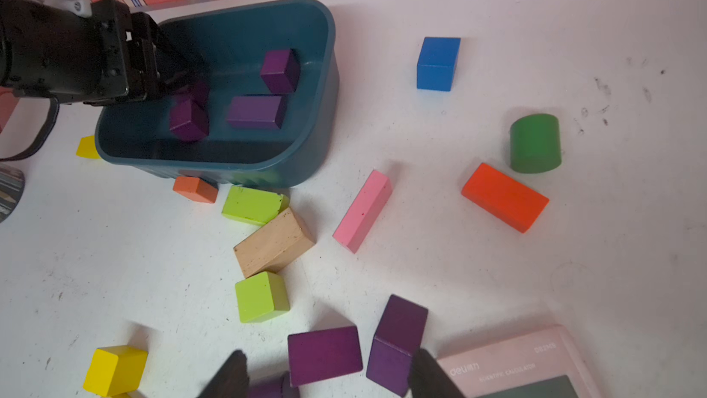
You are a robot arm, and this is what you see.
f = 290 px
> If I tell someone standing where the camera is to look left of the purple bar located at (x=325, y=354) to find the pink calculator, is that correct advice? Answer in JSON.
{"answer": "no"}
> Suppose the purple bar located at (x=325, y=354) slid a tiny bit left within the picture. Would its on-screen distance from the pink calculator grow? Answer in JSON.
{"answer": "yes"}
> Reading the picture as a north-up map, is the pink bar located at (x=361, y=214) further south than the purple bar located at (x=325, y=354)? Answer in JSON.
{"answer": "no"}
